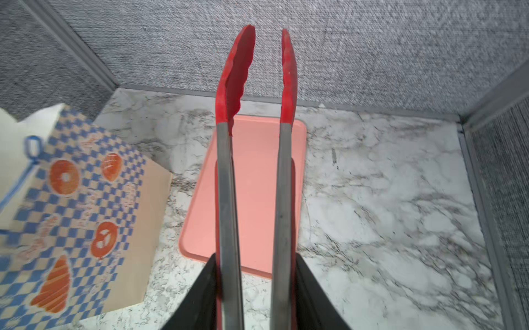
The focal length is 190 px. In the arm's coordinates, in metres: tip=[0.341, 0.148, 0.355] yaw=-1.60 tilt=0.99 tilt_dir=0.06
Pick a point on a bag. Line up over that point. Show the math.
Bag: pixel (80, 200)
Where the gripper would land: (274, 269)
Error right in the picture ≈ -0.290 m
Error up in the picture ≈ 0.087 m
Picture right, in the arm's axes = (cos(yaw), sin(yaw)) = (cos(-1.60), sin(-1.60)) = (-0.029, -1.000)
Picture up, in the arm's axes = (-sin(yaw), cos(yaw)) = (1.000, -0.029)
Move = error right × picture right + error up × picture up = -0.290 × (-0.029, -1.000) + 0.087 × (1.000, -0.029) = (0.095, 0.287) m
Goal = tip + move = (0.341, 0.148) + (0.095, 0.287) = (0.436, 0.435) m
Length of the move = √(0.095² + 0.287²) = 0.302 m
Lined up before moving (within 0.02 m)? 0.302 ≥ 0.02, so no
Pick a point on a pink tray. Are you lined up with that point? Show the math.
Pink tray: pixel (255, 171)
Where the gripper would land: (274, 269)
Error right in the picture ≈ -0.040 m
Error up in the picture ≈ 0.213 m
Picture right, in the arm's axes = (cos(yaw), sin(yaw)) = (cos(-1.60), sin(-1.60)) = (-0.029, -1.000)
Picture up, in the arm's axes = (-sin(yaw), cos(yaw)) = (1.000, -0.029)
Move = error right × picture right + error up × picture up = -0.040 × (-0.029, -1.000) + 0.213 × (1.000, -0.029) = (0.214, 0.034) m
Goal = tip + move = (0.341, 0.148) + (0.214, 0.034) = (0.555, 0.182) m
Length of the move = √(0.214² + 0.034²) = 0.217 m
Lined up (within 0.02 m)? 0.217 ≥ 0.02, so no
